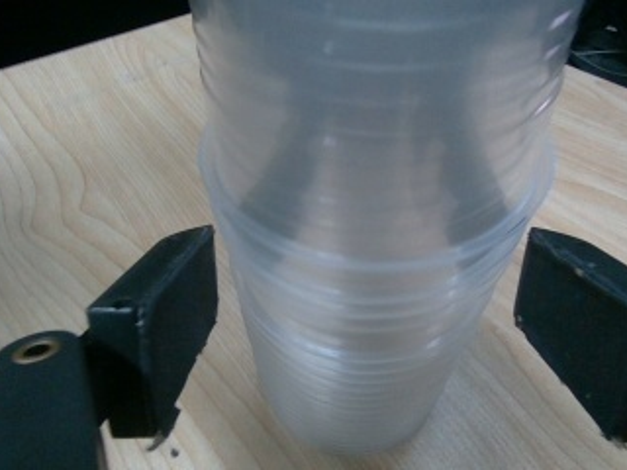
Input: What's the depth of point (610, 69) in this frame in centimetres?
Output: 145.7
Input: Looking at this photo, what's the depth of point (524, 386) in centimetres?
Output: 16.5
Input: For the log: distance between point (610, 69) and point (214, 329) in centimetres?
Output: 178.5
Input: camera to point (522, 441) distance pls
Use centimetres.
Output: 15.1
